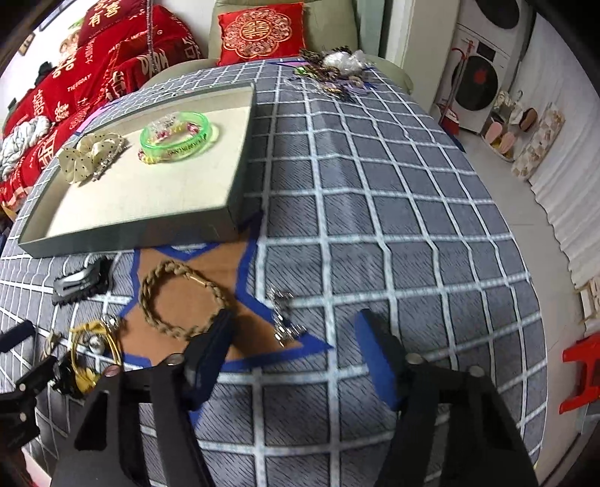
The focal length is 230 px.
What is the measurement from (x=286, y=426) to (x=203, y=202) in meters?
0.161

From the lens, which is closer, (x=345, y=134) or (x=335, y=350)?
(x=335, y=350)

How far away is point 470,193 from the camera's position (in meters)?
0.179

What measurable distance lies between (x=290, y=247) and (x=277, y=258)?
0.038 ft

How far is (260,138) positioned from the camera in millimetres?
207

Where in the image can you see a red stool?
(590, 361)

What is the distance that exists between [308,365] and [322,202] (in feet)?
0.367

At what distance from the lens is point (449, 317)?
0.397 ft

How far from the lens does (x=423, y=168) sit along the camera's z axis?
0.635 ft

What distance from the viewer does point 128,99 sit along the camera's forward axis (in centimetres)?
35.6

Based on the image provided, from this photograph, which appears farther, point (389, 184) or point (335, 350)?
point (389, 184)

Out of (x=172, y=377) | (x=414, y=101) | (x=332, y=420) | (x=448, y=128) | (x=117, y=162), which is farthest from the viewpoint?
(x=448, y=128)

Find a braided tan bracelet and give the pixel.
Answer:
(180,299)

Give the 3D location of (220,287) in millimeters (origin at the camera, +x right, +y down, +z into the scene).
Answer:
(-44, 19, 134)

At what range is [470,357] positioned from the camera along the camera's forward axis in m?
0.107

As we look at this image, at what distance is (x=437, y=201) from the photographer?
0.561 feet

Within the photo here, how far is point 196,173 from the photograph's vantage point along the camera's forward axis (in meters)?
0.182

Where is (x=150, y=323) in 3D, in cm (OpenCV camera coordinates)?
(-8.9, 4.2, 12.0)

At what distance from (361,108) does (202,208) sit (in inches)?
10.23
